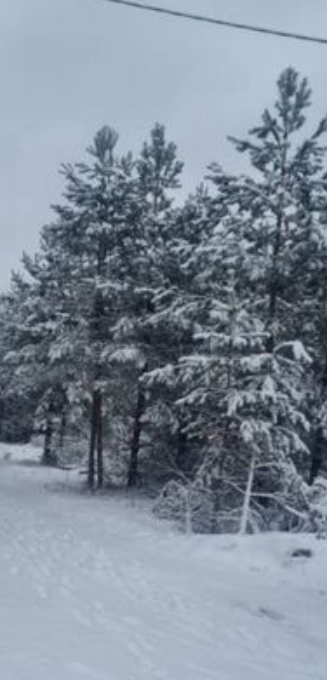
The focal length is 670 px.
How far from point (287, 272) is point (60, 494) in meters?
9.82

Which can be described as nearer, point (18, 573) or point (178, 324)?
point (18, 573)

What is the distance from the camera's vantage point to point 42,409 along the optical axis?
2749 cm

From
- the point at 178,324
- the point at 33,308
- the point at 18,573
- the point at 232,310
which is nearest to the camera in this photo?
the point at 18,573

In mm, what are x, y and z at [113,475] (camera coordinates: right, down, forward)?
(-1908, 5234, 25461)

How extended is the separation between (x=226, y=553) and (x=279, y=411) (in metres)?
3.77

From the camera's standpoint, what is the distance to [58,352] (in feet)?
70.6

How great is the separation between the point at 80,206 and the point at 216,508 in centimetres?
1211

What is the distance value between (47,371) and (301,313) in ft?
32.6

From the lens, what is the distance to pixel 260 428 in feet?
43.1

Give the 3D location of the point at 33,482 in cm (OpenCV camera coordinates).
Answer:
(-464, 512, 2354)

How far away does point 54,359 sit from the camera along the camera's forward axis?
22.1 meters

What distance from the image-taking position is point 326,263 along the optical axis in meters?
16.4

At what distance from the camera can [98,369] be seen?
844 inches

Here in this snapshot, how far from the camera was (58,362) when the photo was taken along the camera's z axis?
22624 millimetres

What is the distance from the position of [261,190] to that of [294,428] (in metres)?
5.54

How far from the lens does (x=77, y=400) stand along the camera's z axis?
2291cm

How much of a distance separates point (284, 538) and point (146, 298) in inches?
438

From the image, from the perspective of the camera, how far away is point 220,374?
14031mm

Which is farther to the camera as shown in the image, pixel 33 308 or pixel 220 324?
pixel 33 308

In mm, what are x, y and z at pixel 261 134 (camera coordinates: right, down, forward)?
(2229, -4672, 16061)

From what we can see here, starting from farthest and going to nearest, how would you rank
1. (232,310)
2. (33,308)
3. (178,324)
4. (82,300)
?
(33,308) > (82,300) > (178,324) > (232,310)

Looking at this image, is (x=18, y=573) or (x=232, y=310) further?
(x=232, y=310)
